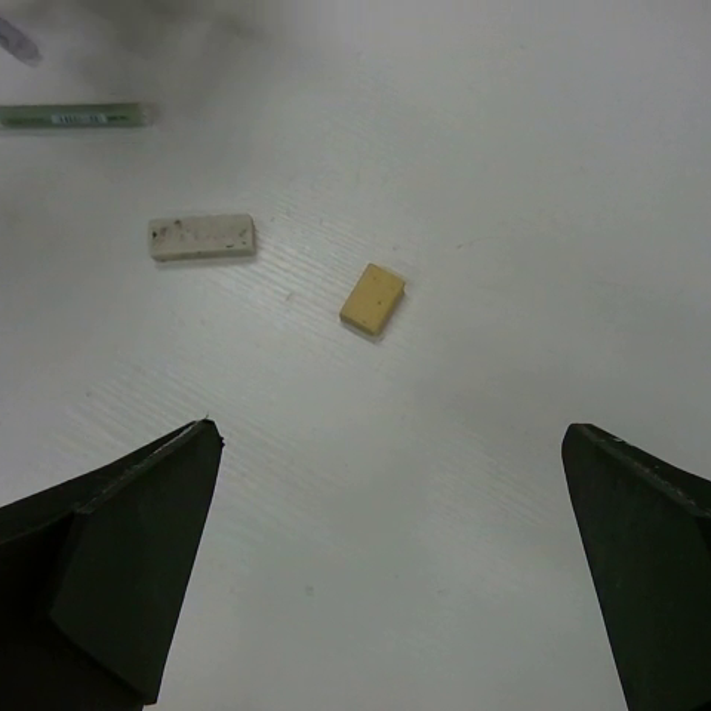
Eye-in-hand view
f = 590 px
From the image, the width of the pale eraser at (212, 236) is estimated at 2 centimeters.
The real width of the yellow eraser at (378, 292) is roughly 2 centimeters.
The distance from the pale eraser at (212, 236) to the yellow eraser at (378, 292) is 9 centimeters.
